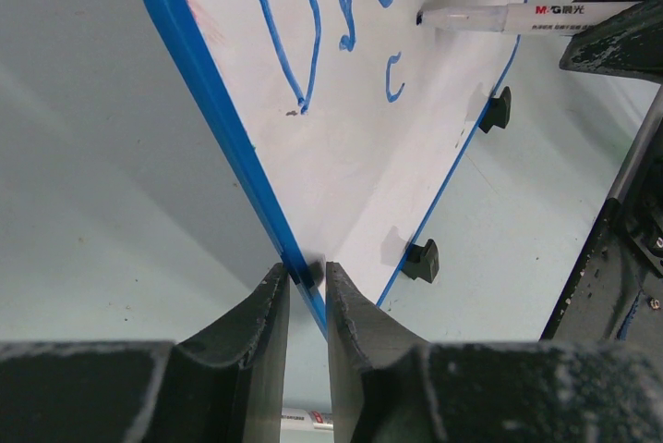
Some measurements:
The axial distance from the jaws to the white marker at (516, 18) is 6.4 centimeters.
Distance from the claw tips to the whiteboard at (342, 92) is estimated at 6.6 centimeters.
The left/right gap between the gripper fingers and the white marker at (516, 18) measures 7.5 centimeters right.
